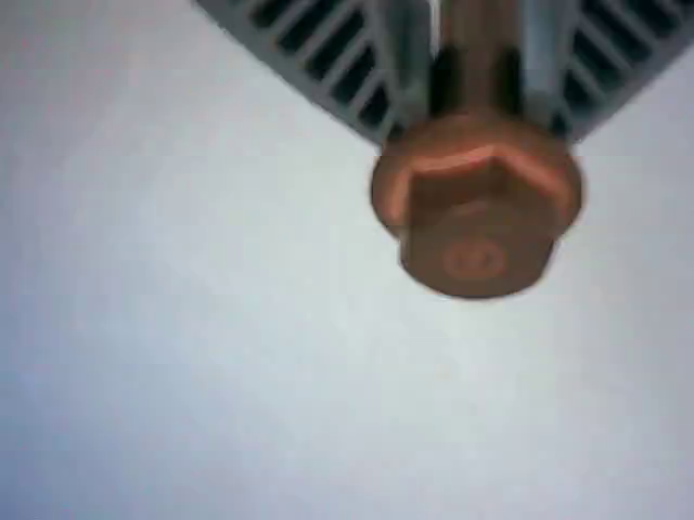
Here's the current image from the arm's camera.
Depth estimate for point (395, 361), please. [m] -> 0.261m
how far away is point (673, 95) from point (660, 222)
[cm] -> 5.3cm
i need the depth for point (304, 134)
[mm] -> 228mm
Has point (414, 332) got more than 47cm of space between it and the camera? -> no
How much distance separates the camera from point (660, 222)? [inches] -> 8.4in
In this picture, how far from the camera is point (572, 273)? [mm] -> 227mm
